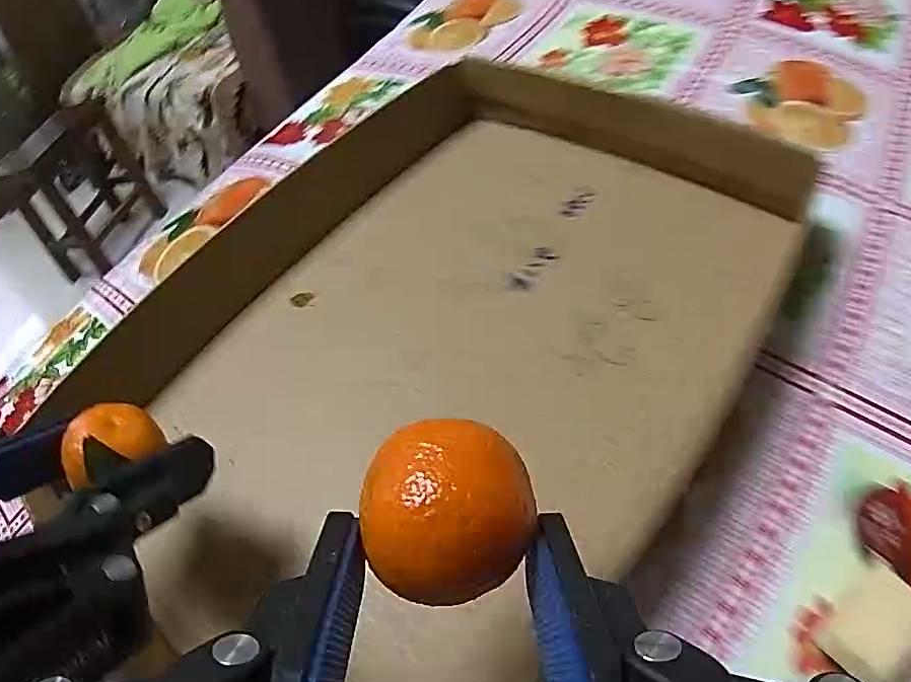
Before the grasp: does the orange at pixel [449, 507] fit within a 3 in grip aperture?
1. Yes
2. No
1. Yes
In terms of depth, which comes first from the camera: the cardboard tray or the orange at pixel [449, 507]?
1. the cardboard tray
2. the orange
2. the orange
